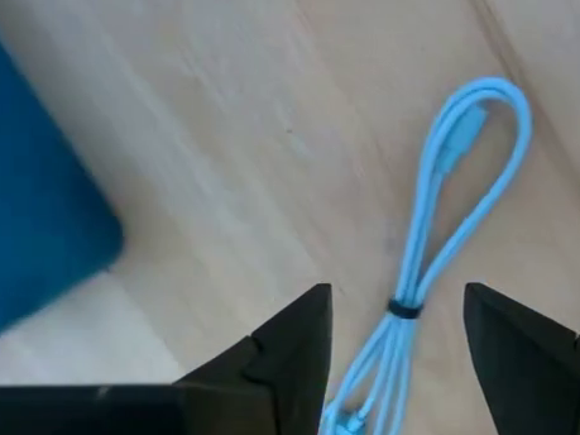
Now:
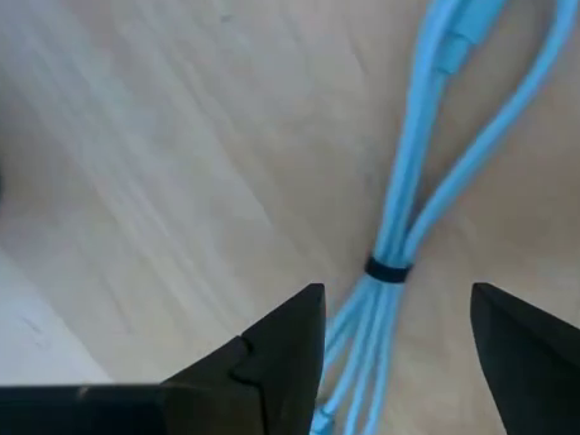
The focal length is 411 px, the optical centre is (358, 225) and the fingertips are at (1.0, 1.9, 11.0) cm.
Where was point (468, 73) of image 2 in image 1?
[458, 174]
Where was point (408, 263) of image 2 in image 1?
[420, 304]
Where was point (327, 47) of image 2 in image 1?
[360, 153]
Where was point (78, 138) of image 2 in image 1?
[184, 211]
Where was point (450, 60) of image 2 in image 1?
[445, 164]
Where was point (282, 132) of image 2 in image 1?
[328, 209]
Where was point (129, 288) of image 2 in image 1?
[215, 322]
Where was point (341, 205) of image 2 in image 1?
[370, 261]
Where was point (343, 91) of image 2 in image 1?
[371, 184]
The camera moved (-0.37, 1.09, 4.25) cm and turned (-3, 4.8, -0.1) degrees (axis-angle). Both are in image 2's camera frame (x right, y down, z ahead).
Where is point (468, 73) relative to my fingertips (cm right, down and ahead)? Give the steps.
In image 1: (458, 174)
Lens distortion: small
Corrected for the turn = (458, 174) rotated by (3, -4.8, 0.1) degrees = (423, 153)
Disparity in y = 153 - 73 = 80 px
Pixels from centre = 153 - 225 = -72 px
Depth = (focal length · move down - pixels from centre · move ahead) / disparity = (411 · 1.09 - (-72) · 4.25) / 80 = (447.99 - (-306)) / 80 = 753.99 / 80 = 9.4 cm
Right of the camera = (x - centre x) · depth / focal length = (468 - 358) · 9.4 / 411 = 2.5 cm
Down from the camera = (y - centre y) · depth / focal length = (73 - 225) · 9.4 / 411 = -3.5 cm
From the fingertips = (right, down, depth) - fingertips = (2.5, -3.5, 9.4) - (1.0, 1.9, 11.0) = (1.5, -5.4, -1.6) cm
Would the fingertips close on that exact spot? no
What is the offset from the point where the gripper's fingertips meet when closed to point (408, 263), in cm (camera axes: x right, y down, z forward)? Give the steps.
In image 1: (420, 304)
Lens distortion: small
Corrected for the turn = (420, 304) rotated by (3, -4.8, 0.1) degrees = (385, 281)
Disparity in x = 385 - 408 = -23 px
Pixels from centre = 385 - 358 = 27 px
Depth = (focal length · move right - pixels from centre · move ahead) / disparity = (411 · (-0.37) - 27 · 4.25) / (-23) = (-152.07 - 114.75) / (-23) = -266.82 / (-23) = 11.6 cm
Right of the camera = (x - centre x) · depth / focal length = (408 - 358) · 11.6 / 411 = 1.4 cm
Down from the camera = (y - centre y) · depth / focal length = (263 - 225) · 11.6 / 411 = 1.1 cm
From the fingertips = (right, down, depth) - fingertips = (1.4, 1.1, 11.6) - (1.0, 1.9, 11.0) = (0.4, -0.8, 0.6) cm
Would the fingertips close on that exact spot? maybe
